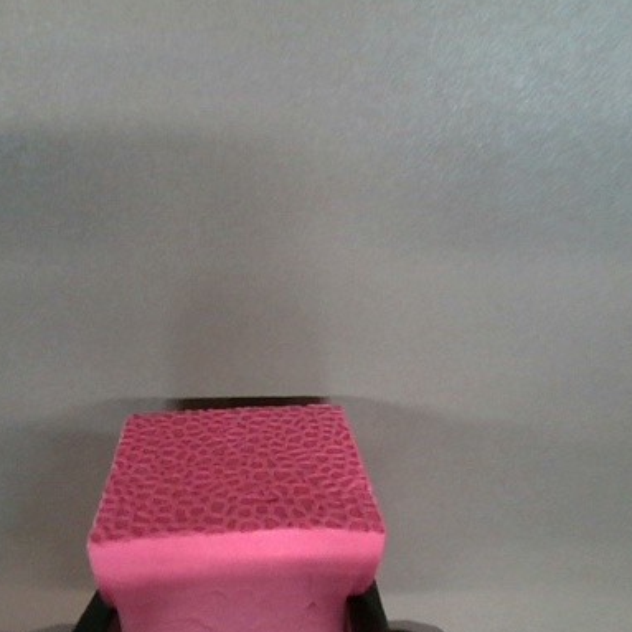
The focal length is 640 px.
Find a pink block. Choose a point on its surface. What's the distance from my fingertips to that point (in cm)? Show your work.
Where the fingertips would meet: at (240, 588), depth ≈ 16.4 cm
Pink block: at (236, 533), depth ≈ 12.5 cm
Forward = object depth - fingertip depth = 12.5 - 16.4 = -3.9 cm
Right of the fingertips ≈ 0.2 cm
Down from the fingertips ≈ -2.5 cm
Straight-line distance = √(forward² + right² + down²) = √((-3.9)² + 0.2² + (-2.5)²) = 4.6 cm
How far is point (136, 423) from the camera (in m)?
0.170
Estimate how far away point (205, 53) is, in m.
0.162
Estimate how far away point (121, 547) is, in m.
0.123
